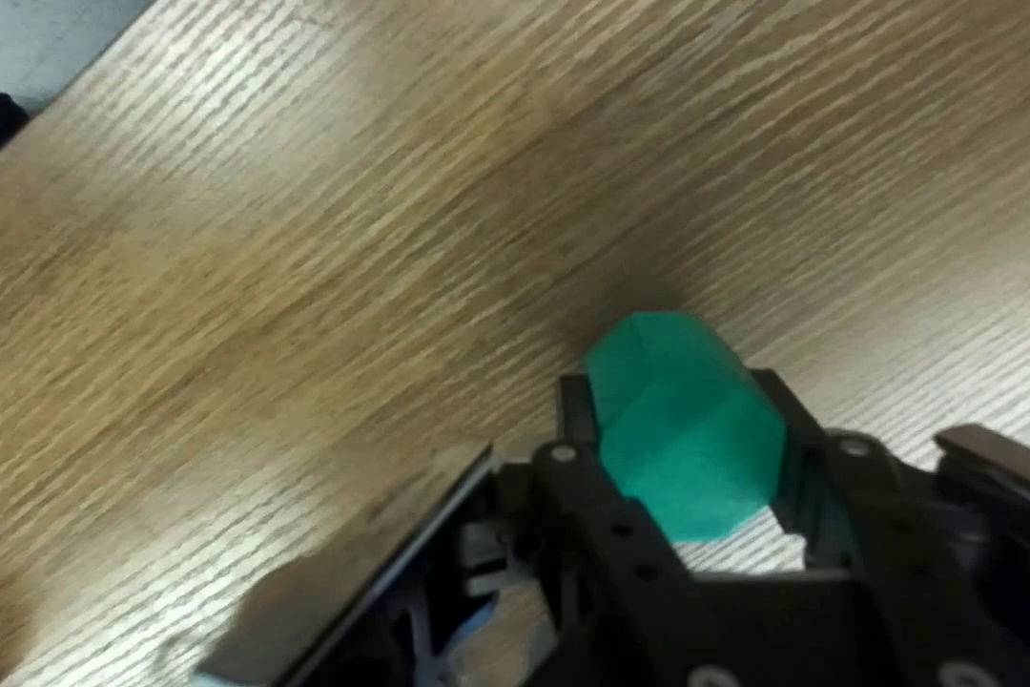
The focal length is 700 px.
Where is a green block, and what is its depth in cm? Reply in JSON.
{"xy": [690, 423], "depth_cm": 14.0}
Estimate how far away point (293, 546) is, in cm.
21.1
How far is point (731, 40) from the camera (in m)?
0.163
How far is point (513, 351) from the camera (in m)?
0.191
